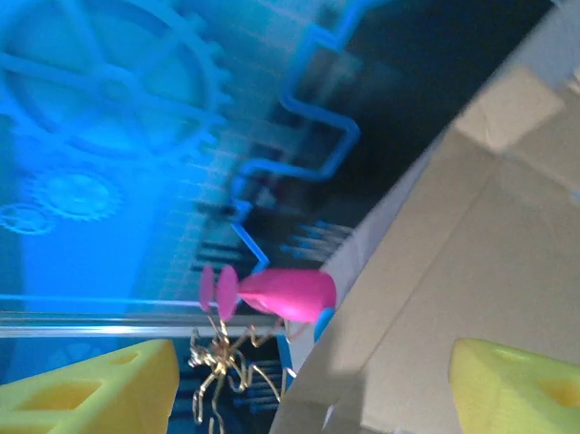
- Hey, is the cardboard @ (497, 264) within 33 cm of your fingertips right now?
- yes
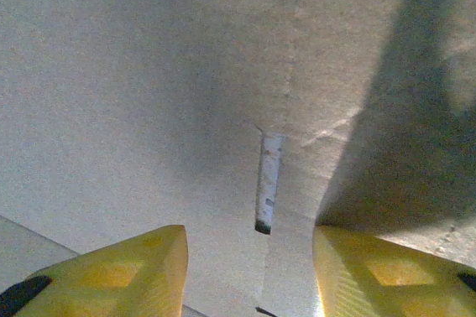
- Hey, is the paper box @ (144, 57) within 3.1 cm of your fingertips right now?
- no
